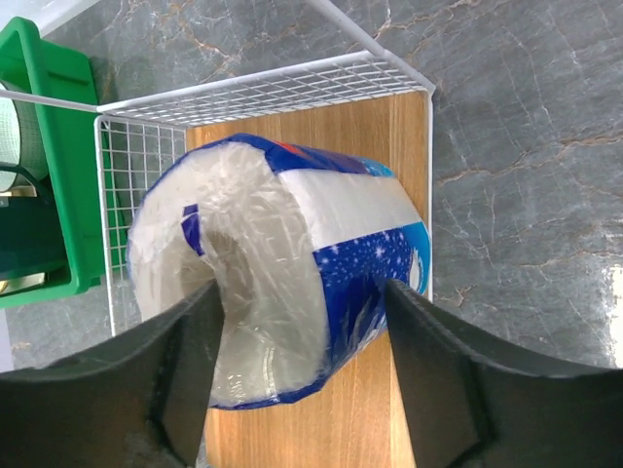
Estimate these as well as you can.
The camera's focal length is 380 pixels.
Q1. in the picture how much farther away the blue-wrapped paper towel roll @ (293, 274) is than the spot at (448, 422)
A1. 4.0 cm

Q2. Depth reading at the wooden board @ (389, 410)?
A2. 23.4 cm

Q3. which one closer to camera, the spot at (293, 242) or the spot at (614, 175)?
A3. the spot at (293, 242)

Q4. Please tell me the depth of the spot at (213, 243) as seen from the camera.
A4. 13.4 cm

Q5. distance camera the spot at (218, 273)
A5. 13.5 cm

